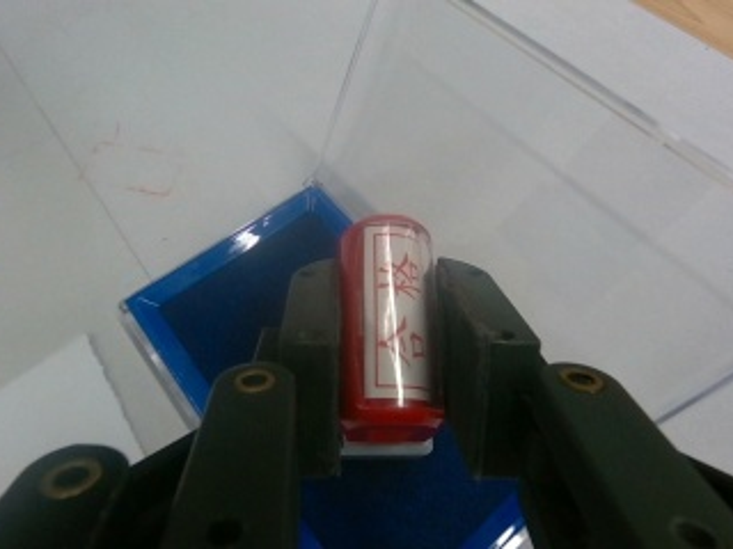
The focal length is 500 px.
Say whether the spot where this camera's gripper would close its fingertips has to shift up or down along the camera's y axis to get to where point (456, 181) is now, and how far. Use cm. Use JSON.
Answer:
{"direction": "up", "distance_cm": 4.6}

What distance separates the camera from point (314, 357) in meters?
0.075

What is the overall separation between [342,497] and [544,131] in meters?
0.182

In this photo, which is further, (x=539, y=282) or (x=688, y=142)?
(x=688, y=142)

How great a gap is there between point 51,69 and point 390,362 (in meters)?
0.254

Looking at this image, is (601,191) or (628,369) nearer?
(628,369)

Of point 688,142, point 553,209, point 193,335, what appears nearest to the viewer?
point 193,335

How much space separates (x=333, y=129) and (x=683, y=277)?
0.520 ft

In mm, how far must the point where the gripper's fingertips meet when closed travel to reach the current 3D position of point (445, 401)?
31

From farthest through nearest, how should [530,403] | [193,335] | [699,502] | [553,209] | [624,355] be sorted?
[553,209]
[624,355]
[193,335]
[530,403]
[699,502]

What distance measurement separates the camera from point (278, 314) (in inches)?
6.59

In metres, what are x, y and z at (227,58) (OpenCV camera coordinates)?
(-0.071, -0.111, 0.251)

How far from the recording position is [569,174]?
22.2cm

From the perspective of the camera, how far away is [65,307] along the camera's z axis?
18.1 centimetres

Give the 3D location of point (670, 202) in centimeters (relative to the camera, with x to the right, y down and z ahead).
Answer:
(13.0, -3.1, 21.8)

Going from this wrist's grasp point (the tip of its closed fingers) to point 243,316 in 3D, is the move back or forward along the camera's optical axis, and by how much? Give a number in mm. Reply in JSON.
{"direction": "forward", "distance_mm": 54}

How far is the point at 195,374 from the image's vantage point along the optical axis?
15.6 centimetres

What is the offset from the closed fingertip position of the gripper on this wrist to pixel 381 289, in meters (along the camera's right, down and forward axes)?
(-0.001, -0.004, -0.020)

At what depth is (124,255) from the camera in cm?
19.3

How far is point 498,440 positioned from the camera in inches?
3.02

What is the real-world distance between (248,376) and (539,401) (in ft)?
0.135

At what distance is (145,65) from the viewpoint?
0.246m

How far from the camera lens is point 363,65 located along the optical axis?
0.252 m

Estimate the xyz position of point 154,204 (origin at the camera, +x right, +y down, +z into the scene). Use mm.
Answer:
(-89, -29, 205)

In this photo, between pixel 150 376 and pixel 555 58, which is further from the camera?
pixel 555 58

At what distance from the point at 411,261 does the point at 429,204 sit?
0.392 ft

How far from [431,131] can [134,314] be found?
149mm
